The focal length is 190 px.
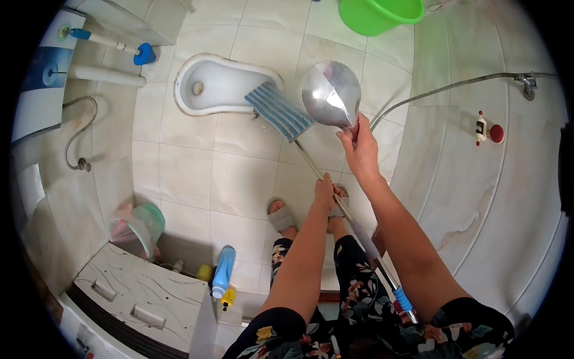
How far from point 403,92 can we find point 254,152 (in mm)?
834

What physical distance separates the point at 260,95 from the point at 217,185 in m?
0.47

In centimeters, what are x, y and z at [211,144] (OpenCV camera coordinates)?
(-36.4, -11.8, 77.8)

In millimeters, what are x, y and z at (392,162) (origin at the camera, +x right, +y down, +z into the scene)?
(551, -43, 908)

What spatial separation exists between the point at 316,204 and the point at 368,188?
16.9cm

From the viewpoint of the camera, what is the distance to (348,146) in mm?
376

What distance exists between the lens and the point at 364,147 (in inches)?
13.53

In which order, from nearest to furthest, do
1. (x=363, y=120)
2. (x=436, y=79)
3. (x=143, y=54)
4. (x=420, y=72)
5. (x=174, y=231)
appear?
(x=363, y=120) < (x=143, y=54) < (x=436, y=79) < (x=420, y=72) < (x=174, y=231)

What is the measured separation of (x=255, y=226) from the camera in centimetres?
90.8

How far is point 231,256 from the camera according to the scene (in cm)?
87.3

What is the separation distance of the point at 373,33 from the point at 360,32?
8.2 centimetres

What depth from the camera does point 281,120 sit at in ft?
2.12

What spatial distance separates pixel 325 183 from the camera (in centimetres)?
54.5

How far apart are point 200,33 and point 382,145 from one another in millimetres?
1093

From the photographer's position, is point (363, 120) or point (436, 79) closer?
point (363, 120)

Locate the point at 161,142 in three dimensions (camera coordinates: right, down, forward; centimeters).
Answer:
(-64.7, -13.7, 73.8)

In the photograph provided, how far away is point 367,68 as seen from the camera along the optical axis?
748mm

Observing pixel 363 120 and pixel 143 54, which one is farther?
pixel 143 54

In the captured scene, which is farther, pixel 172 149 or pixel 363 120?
pixel 172 149

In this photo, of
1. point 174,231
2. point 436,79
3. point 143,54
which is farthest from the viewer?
point 174,231

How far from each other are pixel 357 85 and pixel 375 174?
0.18 meters

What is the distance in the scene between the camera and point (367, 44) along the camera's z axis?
70.9 centimetres

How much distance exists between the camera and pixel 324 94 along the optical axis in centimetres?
31.2
